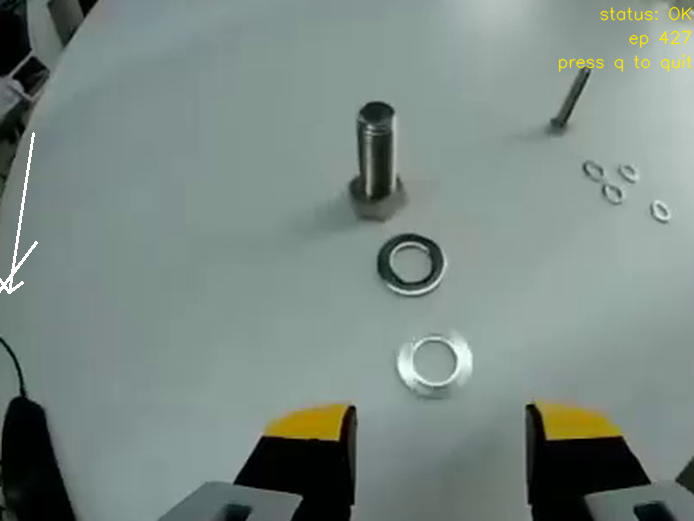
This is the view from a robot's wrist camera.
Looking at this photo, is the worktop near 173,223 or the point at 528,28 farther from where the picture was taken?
point at 528,28
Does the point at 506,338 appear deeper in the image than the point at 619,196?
No
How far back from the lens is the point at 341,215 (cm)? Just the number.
20.9
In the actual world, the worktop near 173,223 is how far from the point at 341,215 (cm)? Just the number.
11.3
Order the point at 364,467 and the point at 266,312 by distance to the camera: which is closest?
point at 364,467
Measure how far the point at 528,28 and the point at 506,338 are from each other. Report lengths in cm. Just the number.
35.3
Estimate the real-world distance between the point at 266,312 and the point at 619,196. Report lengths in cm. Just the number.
24.3
